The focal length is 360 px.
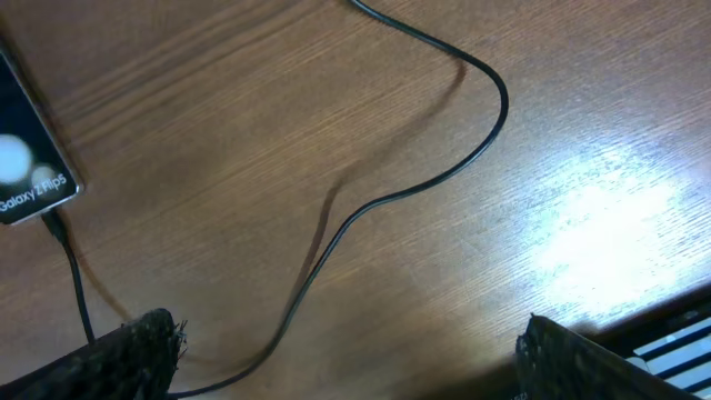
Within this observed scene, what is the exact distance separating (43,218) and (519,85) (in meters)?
0.370

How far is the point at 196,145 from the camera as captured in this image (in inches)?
10.47

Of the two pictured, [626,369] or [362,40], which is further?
[362,40]

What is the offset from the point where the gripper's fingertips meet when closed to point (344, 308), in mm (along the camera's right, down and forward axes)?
(-6, 52, 191)

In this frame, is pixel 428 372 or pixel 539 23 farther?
pixel 428 372

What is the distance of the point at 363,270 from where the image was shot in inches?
11.04

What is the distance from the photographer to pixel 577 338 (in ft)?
0.252

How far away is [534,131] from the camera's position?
259mm

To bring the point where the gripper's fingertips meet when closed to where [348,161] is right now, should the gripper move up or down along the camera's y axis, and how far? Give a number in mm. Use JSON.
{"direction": "up", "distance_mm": 62}

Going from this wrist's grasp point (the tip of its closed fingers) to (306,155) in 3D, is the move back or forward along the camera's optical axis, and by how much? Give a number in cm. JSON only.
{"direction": "forward", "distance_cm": 17.0}

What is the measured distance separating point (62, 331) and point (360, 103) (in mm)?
306

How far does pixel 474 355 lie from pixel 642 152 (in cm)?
19.8

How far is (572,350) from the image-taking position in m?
0.075

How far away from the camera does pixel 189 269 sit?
0.930ft

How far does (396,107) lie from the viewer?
258mm

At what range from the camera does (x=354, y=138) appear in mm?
262

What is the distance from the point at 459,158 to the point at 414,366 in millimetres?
171

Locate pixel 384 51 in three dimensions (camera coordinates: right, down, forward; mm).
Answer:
(23, -103, 251)

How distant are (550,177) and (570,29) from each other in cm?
10.2

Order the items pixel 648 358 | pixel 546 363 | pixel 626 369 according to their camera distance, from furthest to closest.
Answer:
pixel 648 358 → pixel 546 363 → pixel 626 369

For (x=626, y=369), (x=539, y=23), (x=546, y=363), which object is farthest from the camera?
(x=539, y=23)

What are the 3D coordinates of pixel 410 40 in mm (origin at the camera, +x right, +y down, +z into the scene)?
(40, -110, 250)

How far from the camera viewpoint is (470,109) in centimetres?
25.7

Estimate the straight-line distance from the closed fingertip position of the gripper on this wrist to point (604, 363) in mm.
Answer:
55

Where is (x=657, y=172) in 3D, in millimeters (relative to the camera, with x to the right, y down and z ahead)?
(223, -19, 262)

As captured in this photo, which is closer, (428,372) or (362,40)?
(362,40)

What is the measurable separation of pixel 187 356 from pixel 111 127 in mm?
191
